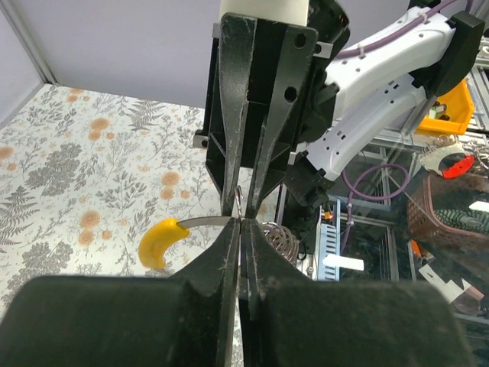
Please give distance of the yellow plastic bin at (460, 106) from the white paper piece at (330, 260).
Around 570 mm.

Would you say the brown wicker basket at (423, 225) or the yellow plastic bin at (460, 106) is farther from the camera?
The yellow plastic bin.

